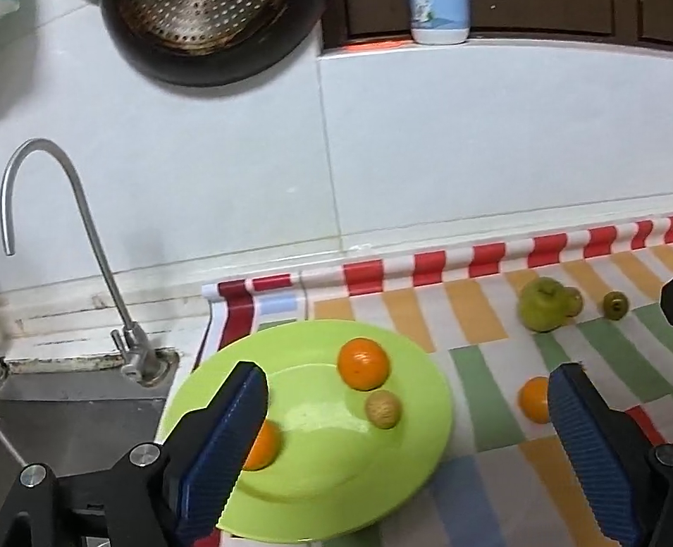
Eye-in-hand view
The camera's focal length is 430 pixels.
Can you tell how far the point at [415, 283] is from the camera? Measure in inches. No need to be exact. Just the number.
18
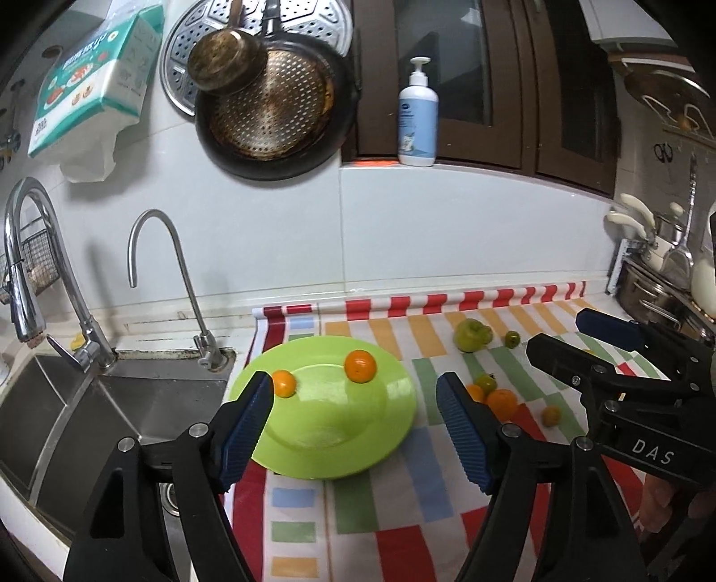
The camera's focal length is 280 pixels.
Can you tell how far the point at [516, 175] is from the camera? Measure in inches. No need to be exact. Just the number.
17
